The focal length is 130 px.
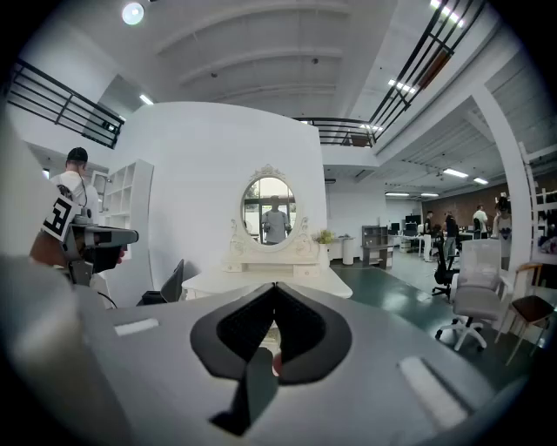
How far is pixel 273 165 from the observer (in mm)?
1187

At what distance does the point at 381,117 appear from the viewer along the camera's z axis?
7.171ft

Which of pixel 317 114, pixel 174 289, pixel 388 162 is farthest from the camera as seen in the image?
pixel 317 114

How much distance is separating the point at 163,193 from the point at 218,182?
708 millimetres

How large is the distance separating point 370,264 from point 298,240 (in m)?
3.997

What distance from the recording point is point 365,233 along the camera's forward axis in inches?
150.46

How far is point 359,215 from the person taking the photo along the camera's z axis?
387.1 centimetres

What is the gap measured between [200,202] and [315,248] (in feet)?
3.920

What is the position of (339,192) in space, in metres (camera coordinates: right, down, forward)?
(2.025, -0.878, 3.946)

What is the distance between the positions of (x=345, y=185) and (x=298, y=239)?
3.681 meters

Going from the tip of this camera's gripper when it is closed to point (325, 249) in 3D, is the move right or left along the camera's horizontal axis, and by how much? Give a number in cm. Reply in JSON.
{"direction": "right", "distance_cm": 42.0}

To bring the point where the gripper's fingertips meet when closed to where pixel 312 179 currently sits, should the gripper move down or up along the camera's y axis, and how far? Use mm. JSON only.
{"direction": "up", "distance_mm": 421}

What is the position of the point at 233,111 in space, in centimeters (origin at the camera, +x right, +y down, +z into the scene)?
(-49.4, -123.3, 122.5)

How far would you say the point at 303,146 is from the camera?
3.910 feet

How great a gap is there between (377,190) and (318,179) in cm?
409.5

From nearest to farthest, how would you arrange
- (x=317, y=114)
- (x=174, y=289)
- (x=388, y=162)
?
1. (x=174, y=289)
2. (x=388, y=162)
3. (x=317, y=114)

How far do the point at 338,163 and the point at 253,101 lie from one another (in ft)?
10.339

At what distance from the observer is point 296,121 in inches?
47.88

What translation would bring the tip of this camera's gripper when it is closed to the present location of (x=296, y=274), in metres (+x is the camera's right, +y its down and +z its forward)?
(0.155, 0.366, 0.839)

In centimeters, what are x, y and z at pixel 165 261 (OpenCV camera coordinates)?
(-126.0, 48.2, 119.8)

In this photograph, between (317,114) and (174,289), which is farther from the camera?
(317,114)

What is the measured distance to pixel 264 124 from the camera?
121.2cm

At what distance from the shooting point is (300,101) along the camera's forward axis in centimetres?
323.9

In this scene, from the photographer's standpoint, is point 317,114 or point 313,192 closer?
point 313,192

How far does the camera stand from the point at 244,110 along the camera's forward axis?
122.8 centimetres

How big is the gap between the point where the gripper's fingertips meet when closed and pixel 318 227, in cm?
111.4
